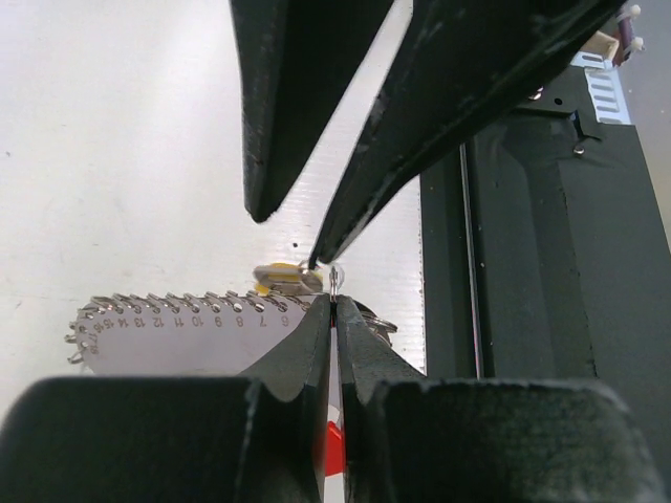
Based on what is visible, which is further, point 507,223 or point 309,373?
point 507,223

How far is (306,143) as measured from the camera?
0.339ft

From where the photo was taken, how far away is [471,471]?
30 millimetres

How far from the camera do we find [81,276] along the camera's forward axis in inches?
9.01

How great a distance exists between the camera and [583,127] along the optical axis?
298mm

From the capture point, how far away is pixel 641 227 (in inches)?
10.80

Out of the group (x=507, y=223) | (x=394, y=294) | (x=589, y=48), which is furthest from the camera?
(x=589, y=48)

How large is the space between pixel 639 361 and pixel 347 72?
0.250 meters

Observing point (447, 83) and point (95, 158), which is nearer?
point (447, 83)

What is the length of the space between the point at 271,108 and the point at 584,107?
1.016ft

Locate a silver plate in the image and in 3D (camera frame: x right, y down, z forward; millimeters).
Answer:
[178,337], at (-71, 35, 182)

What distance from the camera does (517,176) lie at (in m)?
0.280

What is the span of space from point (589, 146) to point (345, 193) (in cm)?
28.1

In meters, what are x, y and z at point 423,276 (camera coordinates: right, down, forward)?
(0.052, 0.011, 0.252)

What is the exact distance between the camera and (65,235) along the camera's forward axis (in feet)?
0.774

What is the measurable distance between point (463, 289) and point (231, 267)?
0.140m

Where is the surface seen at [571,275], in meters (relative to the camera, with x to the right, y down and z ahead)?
(0.147, 0.011, 0.257)

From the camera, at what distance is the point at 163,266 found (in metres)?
0.235
